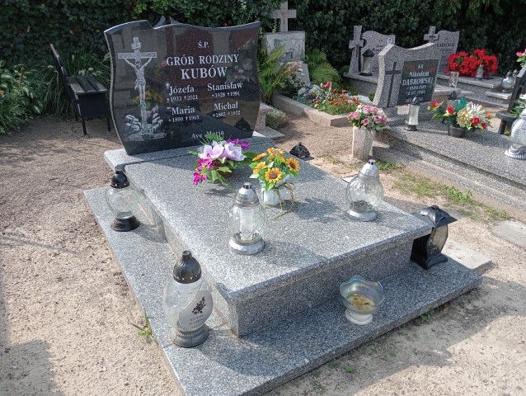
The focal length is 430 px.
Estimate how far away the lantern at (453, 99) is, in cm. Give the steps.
Edge pixels: (456, 92), (441, 121)
Physical size ~ 30.9 cm
Size in pixels = sqrt((456 - 441)**2 + (121 - 92)**2) = 33 px
Depth = focal length * physical size / size in pixels = 430 * 30.9 / 33 = 402.6 cm
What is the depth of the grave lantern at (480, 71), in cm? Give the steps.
Edge pixels: (481, 63), (478, 79)
Physical size ~ 24.4 cm
Size in pixels = sqrt((481 - 478)**2 + (79 - 63)**2) = 16 px
Depth = focal length * physical size / size in pixels = 430 * 24.4 / 16 = 655.8 cm
